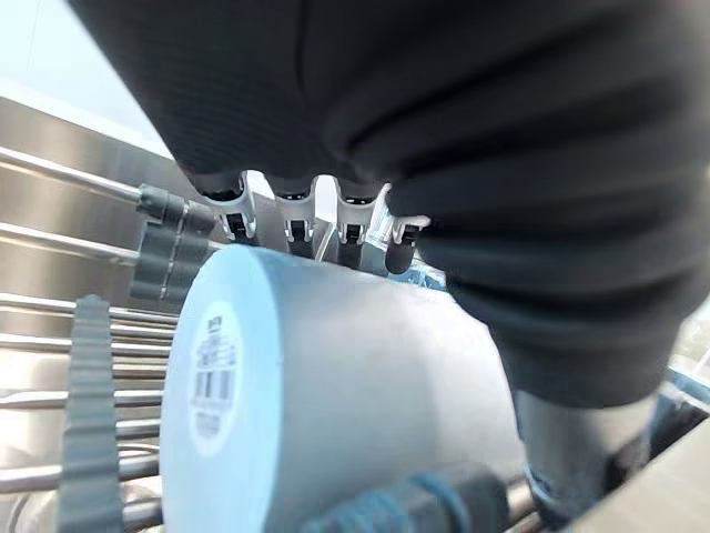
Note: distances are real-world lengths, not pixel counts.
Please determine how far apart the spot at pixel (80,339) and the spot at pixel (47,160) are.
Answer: 0.192 m.
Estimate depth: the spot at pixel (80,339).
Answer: 0.133 m.
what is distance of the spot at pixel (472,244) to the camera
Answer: 0.063 m.
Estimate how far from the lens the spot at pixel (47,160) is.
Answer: 0.242 m.
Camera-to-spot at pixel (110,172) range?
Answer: 0.265 m.
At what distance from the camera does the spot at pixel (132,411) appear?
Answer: 0.197 m.
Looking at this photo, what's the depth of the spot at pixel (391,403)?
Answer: 0.081 m.
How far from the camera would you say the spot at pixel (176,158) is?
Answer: 0.087 m.
